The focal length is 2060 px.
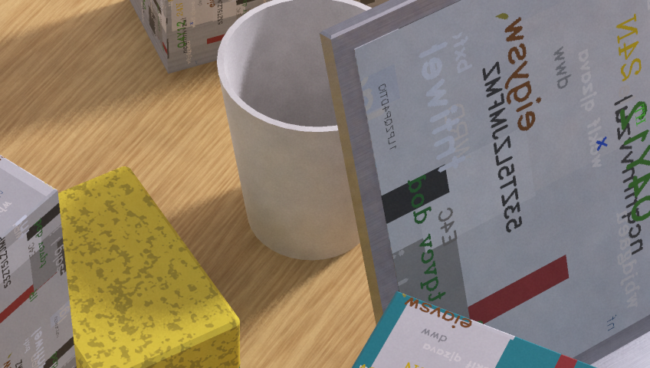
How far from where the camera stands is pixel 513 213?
858mm

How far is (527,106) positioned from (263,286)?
0.18 m

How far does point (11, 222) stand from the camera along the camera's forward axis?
734mm

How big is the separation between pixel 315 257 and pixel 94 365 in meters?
0.14

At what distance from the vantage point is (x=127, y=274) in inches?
35.81

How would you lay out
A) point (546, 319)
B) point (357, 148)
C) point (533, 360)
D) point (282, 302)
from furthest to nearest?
point (282, 302) → point (546, 319) → point (357, 148) → point (533, 360)

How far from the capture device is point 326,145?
2.938 feet

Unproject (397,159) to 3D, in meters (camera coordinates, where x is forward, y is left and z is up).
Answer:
(0.813, -0.029, 0.010)

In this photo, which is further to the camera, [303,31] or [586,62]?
[303,31]

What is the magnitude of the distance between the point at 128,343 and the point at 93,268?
4.5 centimetres

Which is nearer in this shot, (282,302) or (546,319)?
(546,319)

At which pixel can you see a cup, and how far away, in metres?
(279, 154), 0.905 metres

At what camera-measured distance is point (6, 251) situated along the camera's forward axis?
29.01 inches

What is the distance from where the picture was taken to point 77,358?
2.887ft

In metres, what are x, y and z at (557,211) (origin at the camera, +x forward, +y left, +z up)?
(0.872, -0.099, -0.012)

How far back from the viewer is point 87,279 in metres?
0.91

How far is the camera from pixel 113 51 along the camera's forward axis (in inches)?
41.78

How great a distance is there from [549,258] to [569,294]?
25mm
